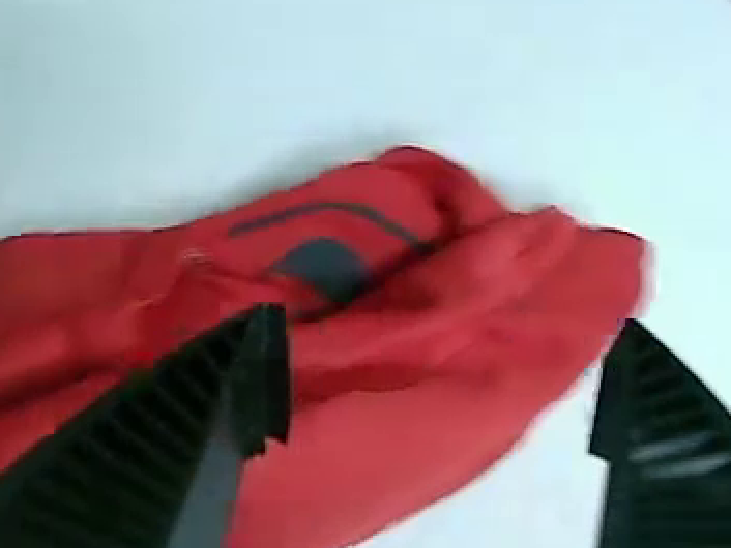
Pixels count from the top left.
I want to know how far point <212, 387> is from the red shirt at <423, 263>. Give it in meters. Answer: 0.243 m.
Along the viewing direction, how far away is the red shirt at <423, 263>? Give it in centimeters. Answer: 35.7 cm.
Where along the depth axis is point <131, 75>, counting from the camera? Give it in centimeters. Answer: 36.7 cm.
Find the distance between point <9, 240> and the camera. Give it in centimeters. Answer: 33.0 cm.
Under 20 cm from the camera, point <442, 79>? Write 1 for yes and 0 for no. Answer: 0
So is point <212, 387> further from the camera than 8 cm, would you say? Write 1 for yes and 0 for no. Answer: 1
